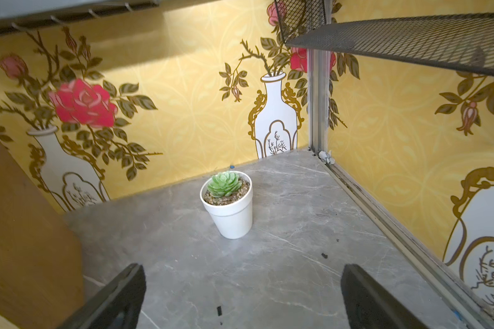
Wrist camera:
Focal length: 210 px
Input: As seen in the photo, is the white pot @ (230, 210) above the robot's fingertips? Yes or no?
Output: yes
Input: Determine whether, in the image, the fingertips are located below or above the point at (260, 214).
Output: below
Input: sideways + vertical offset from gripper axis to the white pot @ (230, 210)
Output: left: 0.7 inches / down: 5.6 inches
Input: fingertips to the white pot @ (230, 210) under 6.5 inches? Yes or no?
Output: no
